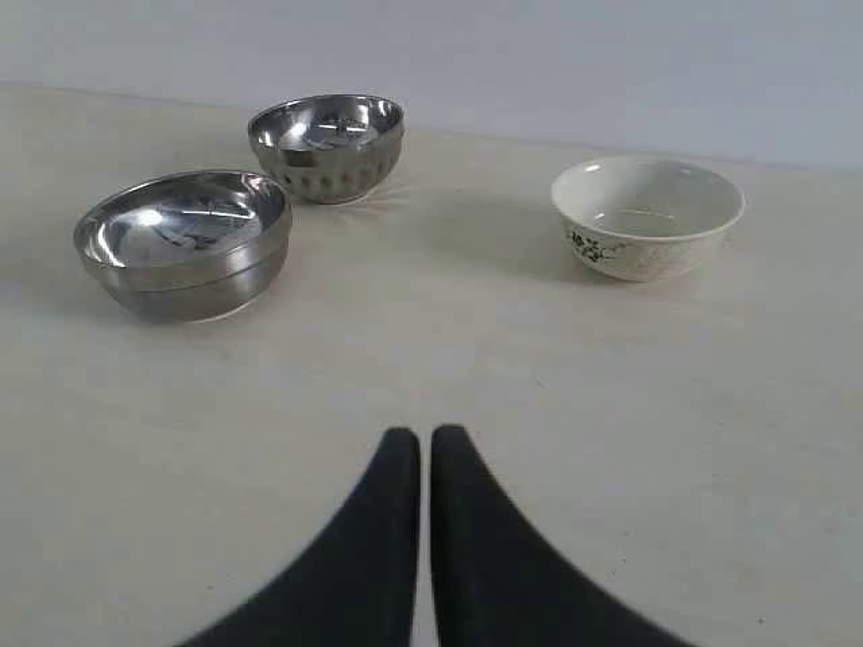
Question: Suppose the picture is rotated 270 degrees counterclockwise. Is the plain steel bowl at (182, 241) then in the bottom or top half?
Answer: top

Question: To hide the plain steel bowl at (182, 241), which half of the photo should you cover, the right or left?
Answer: left

